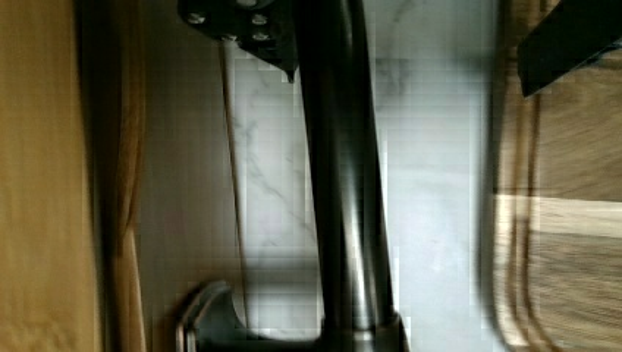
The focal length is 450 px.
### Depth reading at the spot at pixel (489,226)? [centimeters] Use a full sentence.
The spot at pixel (489,226) has a depth from the camera of 20.7 cm.

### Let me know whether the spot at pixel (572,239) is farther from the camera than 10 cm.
yes

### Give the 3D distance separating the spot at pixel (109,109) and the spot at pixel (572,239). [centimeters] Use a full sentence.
As the crow flies, the spot at pixel (109,109) to the spot at pixel (572,239) is 18.5 cm.

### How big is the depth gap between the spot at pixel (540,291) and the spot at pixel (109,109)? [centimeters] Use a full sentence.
The depth gap between the spot at pixel (109,109) and the farther spot at pixel (540,291) is 9.5 cm.

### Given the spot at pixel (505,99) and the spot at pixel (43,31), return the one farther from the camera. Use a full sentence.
Seen from the camera, of the spot at pixel (505,99) and the spot at pixel (43,31) the further one is the spot at pixel (505,99).

